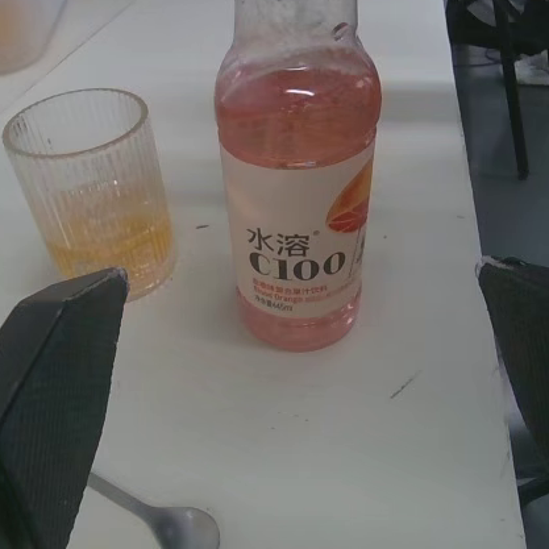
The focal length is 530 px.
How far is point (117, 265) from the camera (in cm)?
26.2
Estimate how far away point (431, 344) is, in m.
0.25
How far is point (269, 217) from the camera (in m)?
0.20
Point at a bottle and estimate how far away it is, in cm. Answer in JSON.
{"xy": [299, 98], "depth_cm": 17.6}
